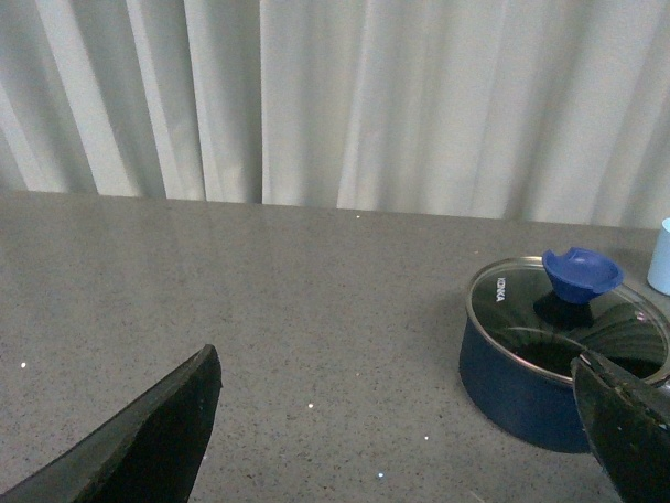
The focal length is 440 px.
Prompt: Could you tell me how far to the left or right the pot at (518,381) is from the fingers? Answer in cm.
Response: Right: 11.8 centimetres

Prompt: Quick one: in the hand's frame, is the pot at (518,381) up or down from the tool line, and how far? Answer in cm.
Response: Down: 16.8 centimetres

